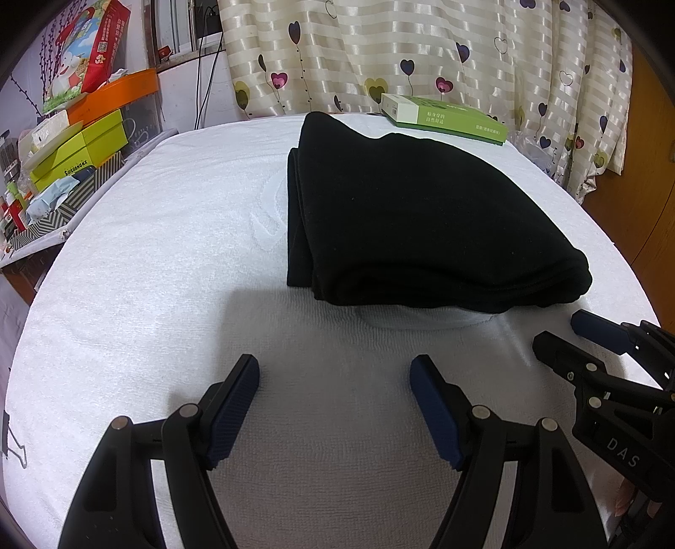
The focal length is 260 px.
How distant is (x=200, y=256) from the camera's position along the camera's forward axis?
171 mm

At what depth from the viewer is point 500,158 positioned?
320mm

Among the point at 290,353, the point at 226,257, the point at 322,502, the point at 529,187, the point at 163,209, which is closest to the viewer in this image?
the point at 322,502

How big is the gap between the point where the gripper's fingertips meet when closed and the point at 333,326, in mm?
17

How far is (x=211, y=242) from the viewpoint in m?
0.181

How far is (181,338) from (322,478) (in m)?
0.107

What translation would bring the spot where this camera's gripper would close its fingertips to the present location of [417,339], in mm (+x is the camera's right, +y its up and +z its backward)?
(45, 7, -3)

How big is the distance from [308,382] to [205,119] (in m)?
0.705

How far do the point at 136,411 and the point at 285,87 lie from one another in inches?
26.06

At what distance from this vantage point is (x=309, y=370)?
0.402 feet

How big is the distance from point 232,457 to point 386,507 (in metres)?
0.072

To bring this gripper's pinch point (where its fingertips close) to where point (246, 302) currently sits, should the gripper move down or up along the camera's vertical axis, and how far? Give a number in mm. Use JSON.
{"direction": "up", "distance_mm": 27}

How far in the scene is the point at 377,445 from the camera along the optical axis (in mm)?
99

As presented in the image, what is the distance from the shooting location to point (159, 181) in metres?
0.256

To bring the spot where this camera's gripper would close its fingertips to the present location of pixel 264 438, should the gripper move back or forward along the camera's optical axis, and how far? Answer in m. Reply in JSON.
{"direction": "back", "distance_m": 0.030}

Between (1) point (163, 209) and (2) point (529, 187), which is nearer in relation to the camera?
(1) point (163, 209)

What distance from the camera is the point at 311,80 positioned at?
1.423 ft

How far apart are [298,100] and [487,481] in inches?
26.99

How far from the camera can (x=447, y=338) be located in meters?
0.133

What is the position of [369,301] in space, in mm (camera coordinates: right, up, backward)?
(17, -6, -121)

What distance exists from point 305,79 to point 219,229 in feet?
1.620

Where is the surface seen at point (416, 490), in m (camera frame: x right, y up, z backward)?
(0.037, -0.089, -0.085)

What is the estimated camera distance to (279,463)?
3.68 inches

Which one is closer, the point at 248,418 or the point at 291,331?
the point at 248,418

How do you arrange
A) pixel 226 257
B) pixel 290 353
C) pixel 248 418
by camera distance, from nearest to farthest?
pixel 248 418
pixel 290 353
pixel 226 257

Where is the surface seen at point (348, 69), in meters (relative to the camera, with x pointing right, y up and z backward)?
(0.034, 0.496, -0.431)
